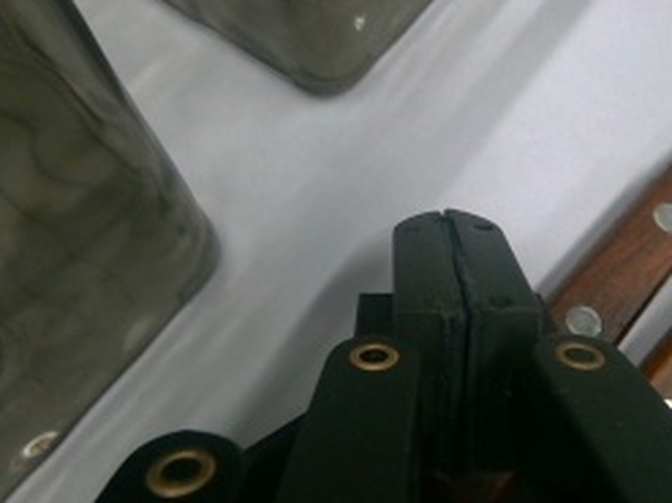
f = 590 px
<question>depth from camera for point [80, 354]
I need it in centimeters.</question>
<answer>Roughly 9.7 cm.</answer>
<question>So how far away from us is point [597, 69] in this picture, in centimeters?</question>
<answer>Depth: 12.8 cm.</answer>
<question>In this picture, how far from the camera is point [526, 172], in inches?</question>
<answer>It's about 4.7 in away.</answer>
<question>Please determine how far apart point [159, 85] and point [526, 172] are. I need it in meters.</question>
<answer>Somewhere around 0.085 m.</answer>
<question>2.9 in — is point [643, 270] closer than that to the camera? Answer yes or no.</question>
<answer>no</answer>
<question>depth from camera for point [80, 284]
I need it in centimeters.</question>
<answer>I'd estimate 8.7 cm.</answer>
